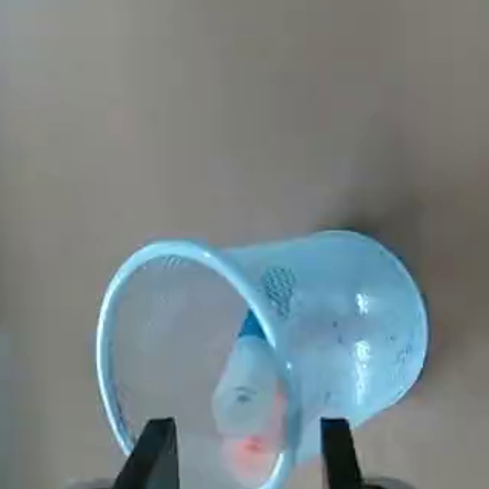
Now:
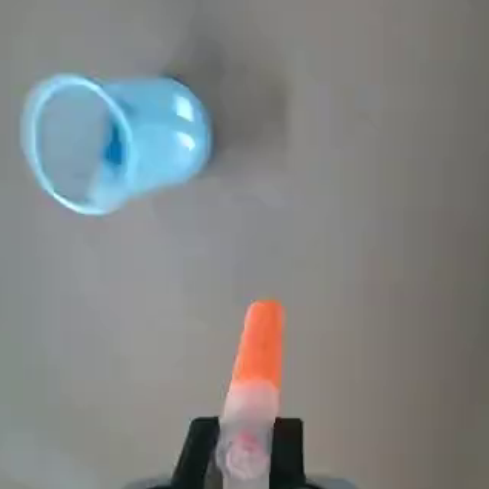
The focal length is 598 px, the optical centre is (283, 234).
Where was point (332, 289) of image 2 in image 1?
out of view
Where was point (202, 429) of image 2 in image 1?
on the gripper
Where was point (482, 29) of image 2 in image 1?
out of view
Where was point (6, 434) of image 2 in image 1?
out of view
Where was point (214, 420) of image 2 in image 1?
on the gripper
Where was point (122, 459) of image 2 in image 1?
out of view
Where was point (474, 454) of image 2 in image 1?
out of view
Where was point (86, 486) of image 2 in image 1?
out of view
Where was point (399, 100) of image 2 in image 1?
out of view
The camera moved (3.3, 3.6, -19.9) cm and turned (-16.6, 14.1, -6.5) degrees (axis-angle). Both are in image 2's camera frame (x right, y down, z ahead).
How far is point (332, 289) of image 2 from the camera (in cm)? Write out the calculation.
In image 1: out of view, so can't triangulate
Depth: about 44.8 cm
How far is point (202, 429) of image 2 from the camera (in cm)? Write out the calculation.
In image 1: it moves with the camera, so can't triangulate
Depth: about 13.9 cm
